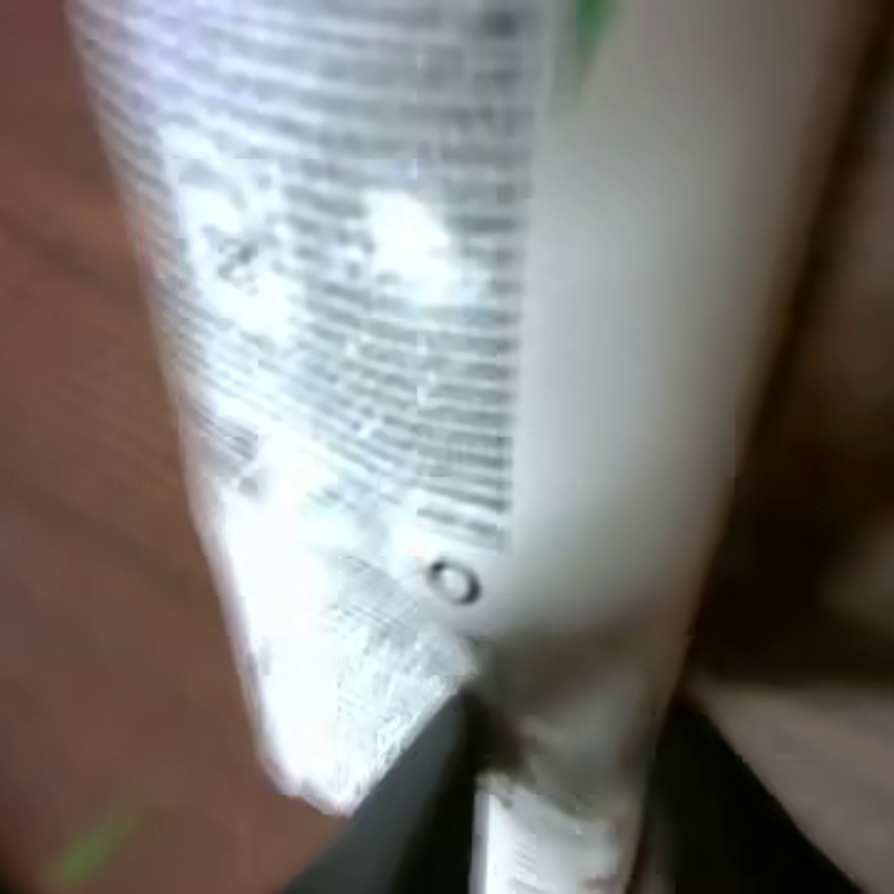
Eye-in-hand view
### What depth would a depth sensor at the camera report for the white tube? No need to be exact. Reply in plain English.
0.07 metres or so.

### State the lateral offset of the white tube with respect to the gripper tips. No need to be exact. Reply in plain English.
I'd say 0.01 metres left.

